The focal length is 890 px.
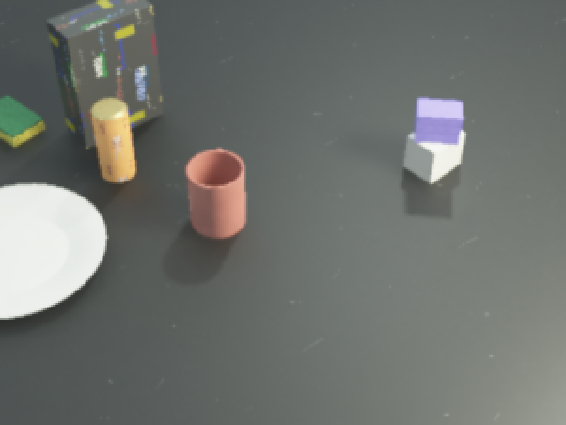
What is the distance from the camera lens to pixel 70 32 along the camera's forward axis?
1.33m

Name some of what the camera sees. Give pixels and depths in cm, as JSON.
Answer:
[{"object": "can", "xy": [113, 140], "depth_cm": 134.4}, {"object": "box", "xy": [106, 61], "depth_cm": 138.9}, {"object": "block", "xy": [431, 157], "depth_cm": 138.2}]

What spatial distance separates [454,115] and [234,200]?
1.195ft

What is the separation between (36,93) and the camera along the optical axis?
5.172ft

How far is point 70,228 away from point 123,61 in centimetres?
28.6

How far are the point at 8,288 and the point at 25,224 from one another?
0.13 meters

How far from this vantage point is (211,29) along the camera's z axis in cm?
173.0

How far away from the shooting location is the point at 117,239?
1.32 m

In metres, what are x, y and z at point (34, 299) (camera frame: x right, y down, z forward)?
(-0.341, 0.120, 1.221)

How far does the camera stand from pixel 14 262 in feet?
4.21

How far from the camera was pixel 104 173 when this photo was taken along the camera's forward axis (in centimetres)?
140.2

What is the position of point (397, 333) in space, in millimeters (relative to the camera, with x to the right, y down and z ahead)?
(155, 163, 1202)

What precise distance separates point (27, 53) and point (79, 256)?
22.04 inches

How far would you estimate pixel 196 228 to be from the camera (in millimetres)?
1332

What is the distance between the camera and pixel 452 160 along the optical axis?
4.683 ft
